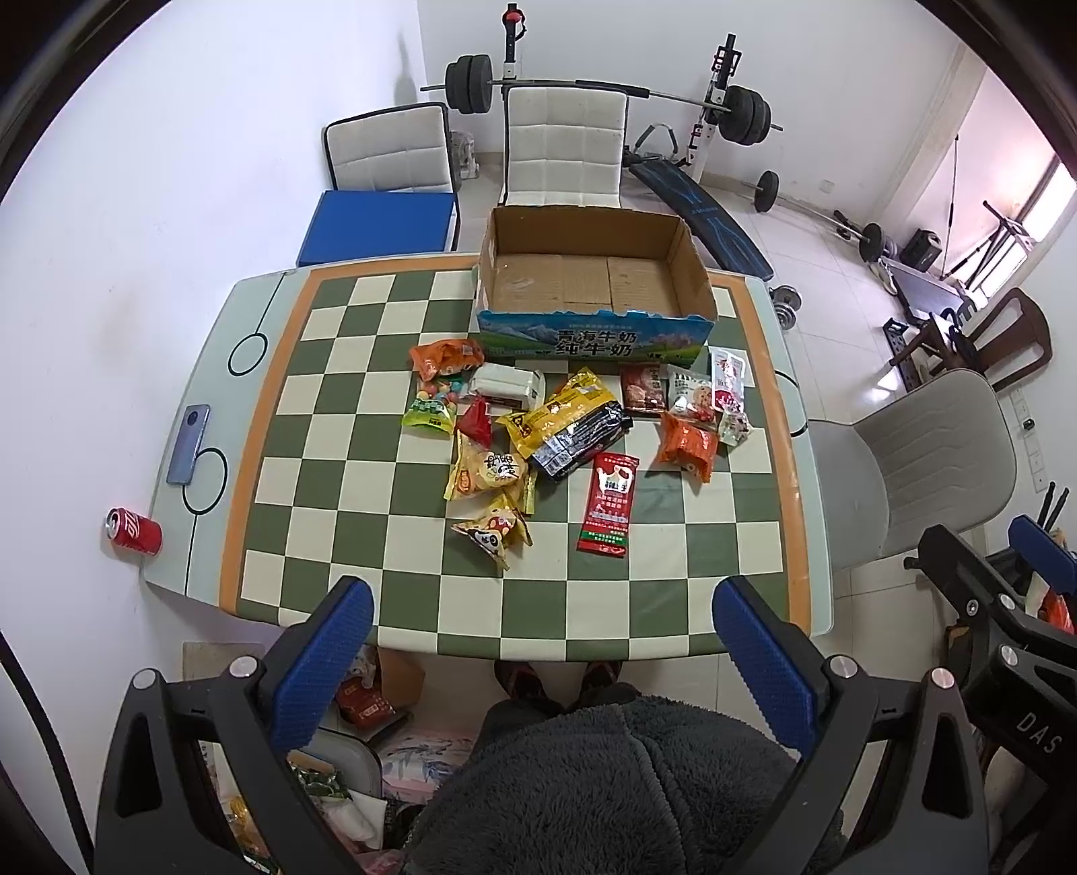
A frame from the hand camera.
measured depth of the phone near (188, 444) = 546 mm
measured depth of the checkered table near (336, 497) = 530 mm
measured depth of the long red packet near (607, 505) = 528 mm
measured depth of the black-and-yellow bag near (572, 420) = 538 mm
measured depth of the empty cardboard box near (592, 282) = 673 mm
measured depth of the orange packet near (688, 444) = 527 mm
